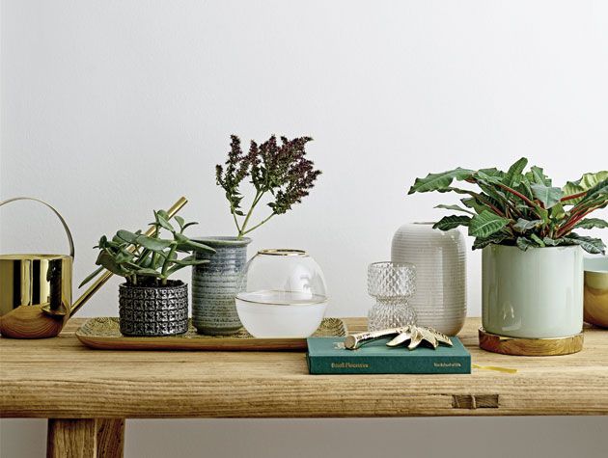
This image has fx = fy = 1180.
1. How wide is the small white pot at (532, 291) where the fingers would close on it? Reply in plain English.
Probably around 0.12 meters.
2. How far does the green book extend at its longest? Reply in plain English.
Best guess, 0.19 meters.
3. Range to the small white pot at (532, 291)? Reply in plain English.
I'd estimate 1.43 meters.
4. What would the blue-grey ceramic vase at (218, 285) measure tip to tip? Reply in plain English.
About 0.13 meters.
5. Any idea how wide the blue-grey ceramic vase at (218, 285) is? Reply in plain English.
roughly 0.06 meters
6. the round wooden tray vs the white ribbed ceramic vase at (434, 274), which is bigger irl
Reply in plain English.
The white ribbed ceramic vase is physically larger.
